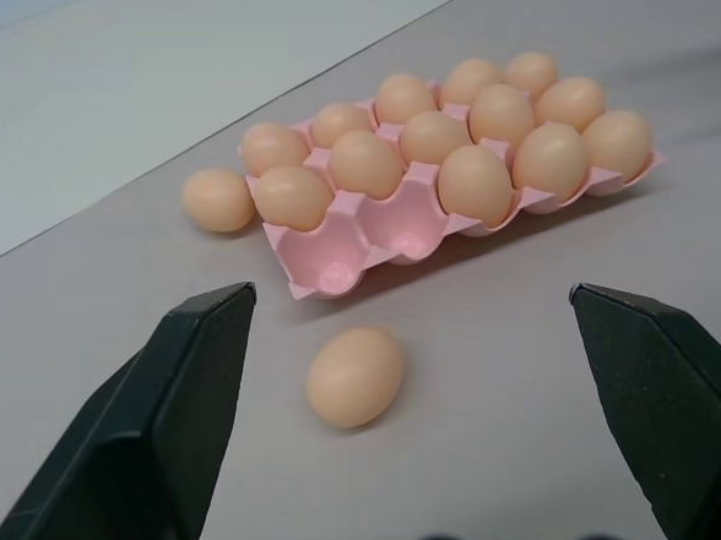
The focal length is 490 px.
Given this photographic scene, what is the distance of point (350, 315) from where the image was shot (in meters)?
0.256

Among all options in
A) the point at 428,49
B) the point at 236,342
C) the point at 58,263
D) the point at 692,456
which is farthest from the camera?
the point at 428,49

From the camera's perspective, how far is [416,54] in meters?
0.423

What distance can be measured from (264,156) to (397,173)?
0.082 metres

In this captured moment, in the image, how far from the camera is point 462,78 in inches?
12.51

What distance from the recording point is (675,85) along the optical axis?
36.3 cm

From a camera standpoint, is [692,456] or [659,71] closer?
[692,456]

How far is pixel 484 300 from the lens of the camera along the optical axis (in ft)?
0.834

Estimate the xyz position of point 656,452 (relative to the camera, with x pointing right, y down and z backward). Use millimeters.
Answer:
(46, 29, -74)

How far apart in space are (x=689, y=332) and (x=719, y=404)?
0.046 ft

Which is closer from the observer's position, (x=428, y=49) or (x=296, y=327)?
(x=296, y=327)

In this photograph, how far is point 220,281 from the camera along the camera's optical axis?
0.279 m

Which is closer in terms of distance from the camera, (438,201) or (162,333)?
(162,333)

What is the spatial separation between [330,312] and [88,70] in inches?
14.75

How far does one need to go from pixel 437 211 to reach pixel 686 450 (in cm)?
20.8

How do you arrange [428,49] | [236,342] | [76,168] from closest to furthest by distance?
[236,342] < [76,168] < [428,49]

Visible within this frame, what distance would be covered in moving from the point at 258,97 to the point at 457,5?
233 millimetres

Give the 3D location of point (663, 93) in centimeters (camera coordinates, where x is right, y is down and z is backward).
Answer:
(22.8, -13.3, -35.7)

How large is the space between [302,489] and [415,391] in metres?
0.065

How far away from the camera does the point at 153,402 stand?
61 mm

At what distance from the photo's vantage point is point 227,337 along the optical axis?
0.084 metres

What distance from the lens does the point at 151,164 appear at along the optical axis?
0.354m

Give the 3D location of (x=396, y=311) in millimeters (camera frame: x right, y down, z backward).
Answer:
(19, 22, -255)
